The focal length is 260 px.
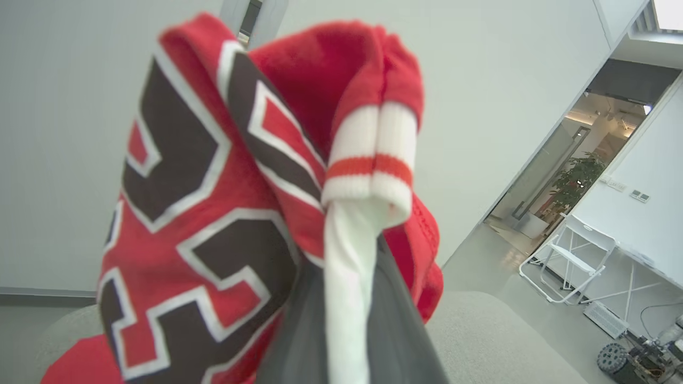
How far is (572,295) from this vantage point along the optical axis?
2.206 metres

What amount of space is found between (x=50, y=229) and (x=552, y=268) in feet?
10.696

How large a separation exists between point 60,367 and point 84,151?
1.209 ft

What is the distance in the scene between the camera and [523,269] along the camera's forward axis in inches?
97.65

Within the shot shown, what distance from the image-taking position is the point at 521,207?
3353mm

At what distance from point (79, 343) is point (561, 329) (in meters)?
2.606

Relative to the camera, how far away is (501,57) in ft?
2.143

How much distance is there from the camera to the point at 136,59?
39.5 cm

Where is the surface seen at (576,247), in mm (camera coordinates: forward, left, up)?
(2038, -1889, -457)

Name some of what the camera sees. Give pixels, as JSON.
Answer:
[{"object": "numbered jersey", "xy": [213, 213]}]

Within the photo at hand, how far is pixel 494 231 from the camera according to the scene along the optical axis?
3.301 metres

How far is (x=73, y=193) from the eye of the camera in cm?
44.8

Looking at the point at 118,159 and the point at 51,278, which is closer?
the point at 118,159

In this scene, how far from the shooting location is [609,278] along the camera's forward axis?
2.052 m

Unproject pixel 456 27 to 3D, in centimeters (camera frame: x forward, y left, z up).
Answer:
(56.1, -25.2, 35.7)

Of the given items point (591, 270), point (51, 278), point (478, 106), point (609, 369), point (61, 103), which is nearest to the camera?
point (61, 103)

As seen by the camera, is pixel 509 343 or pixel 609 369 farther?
pixel 609 369

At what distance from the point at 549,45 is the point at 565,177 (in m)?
3.218
